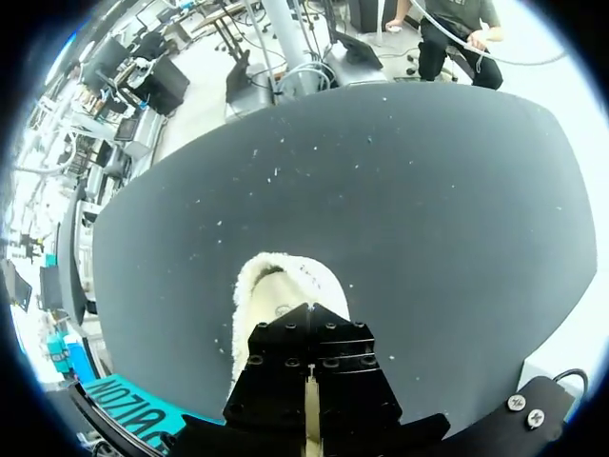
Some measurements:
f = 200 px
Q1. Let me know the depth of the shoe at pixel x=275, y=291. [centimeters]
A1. About 12.8cm

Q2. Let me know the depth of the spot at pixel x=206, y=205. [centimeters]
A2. About 19.9cm

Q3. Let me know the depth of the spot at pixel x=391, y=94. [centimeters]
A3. About 17.7cm

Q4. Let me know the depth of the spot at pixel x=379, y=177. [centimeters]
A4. About 16.7cm

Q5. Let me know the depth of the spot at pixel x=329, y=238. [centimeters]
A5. About 16.8cm

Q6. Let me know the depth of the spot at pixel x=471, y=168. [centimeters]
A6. About 14.9cm

